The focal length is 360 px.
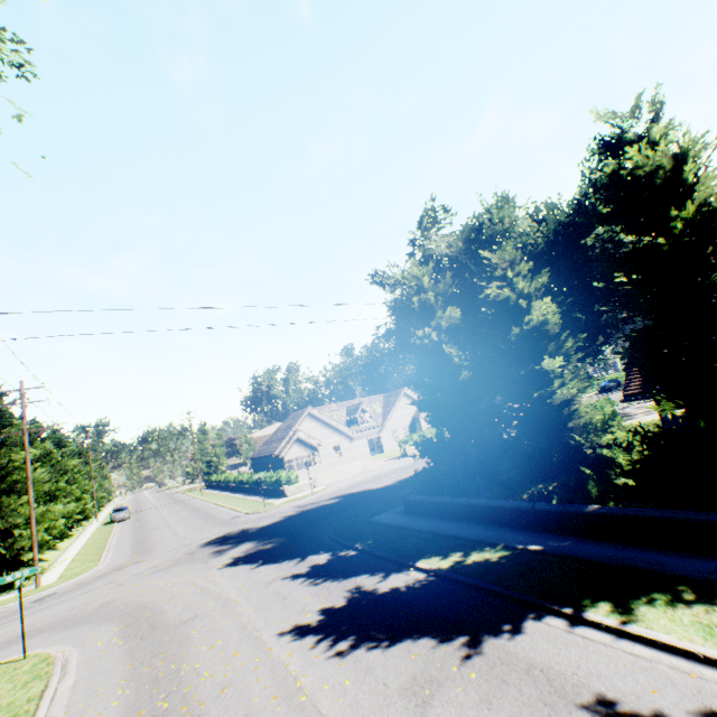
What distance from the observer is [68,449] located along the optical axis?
41.1 m

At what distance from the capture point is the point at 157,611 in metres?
12.2

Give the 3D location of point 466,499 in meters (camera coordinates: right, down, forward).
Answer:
(4.03, 5.24, 13.35)

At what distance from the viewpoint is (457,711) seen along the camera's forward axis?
5.40 meters

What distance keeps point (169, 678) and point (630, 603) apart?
9.84m

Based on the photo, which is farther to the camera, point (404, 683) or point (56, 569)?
point (56, 569)

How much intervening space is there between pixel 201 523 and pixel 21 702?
781 inches

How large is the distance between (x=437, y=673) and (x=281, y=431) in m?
39.3

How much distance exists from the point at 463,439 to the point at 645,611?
7.86 m

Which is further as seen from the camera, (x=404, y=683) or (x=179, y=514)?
(x=179, y=514)

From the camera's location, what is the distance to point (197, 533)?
23719 millimetres

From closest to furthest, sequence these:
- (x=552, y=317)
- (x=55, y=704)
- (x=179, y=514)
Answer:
(x=55, y=704), (x=552, y=317), (x=179, y=514)

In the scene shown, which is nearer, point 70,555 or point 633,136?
point 633,136

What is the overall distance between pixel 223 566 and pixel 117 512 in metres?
36.9

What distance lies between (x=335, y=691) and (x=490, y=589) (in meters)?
4.03

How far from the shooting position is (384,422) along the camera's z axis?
47500 millimetres

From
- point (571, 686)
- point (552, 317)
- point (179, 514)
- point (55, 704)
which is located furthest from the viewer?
point (179, 514)

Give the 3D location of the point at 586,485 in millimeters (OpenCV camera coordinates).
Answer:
(6429, 3586, 10109)

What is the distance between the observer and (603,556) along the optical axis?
28.0 feet

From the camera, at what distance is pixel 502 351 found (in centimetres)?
1170

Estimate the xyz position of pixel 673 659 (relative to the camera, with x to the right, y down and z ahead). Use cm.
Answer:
(475, 453, 540)

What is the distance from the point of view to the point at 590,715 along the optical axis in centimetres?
484

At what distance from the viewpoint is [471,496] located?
16547 mm
